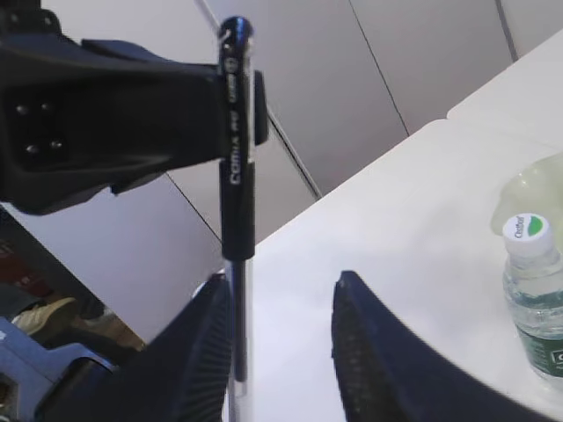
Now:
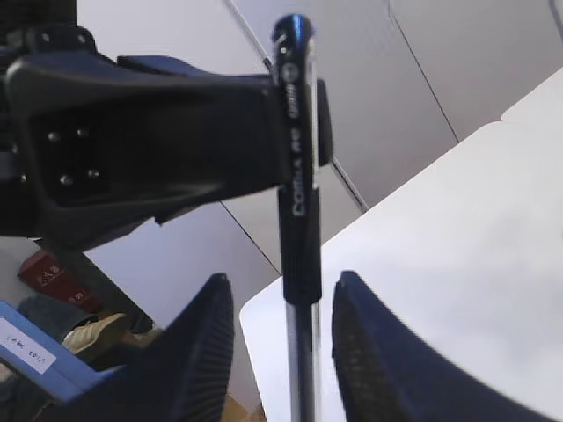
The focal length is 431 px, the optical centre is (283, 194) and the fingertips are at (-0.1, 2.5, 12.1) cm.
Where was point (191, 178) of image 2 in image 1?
[144, 150]
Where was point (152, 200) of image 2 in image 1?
[110, 168]
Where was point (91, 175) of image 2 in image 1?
[53, 146]
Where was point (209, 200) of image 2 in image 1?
[161, 169]
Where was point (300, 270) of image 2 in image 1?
[236, 232]
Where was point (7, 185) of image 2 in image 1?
out of view
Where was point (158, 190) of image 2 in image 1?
[116, 159]
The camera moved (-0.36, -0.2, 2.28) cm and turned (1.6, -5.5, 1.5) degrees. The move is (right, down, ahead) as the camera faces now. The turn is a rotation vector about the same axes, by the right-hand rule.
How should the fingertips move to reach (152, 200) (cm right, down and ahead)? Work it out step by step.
Same point in image 1: (110, 168)
Lens distortion: too large to triangulate
Depth by eye ≈ 11.1 cm
Right of the camera = (x - centre x) · depth / focal length = (152 - 283) · 11.1 / 431 = -3.4 cm
Down from the camera = (y - centre y) · depth / focal length = (200 - 194) · 11.1 / 431 = 0.2 cm
From the fingertips = (right, down, depth) - fingertips = (-3.4, 0.2, 11.1) - (-0.1, 2.5, 12.1) = (-3.3, -2.3, -1.0) cm
Would the fingertips close on that exact spot? no
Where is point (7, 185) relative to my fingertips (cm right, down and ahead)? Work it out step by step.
Same point in image 1: out of view, so can't triangulate
Depth by eye ≈ 12.2 cm
Right of the camera = (x - centre x) · depth / focal length = (7 - 283) · 12.2 / 431 = -7.8 cm
Down from the camera = (y - centre y) · depth / focal length = (185 - 194) · 12.2 / 431 = -0.3 cm
From the fingertips = (right, down, depth) - fingertips = (-7.8, -0.3, 12.2) - (-0.1, 2.5, 12.1) = (-7.7, -2.8, 0.1) cm
Would the fingertips close on that exact spot? no
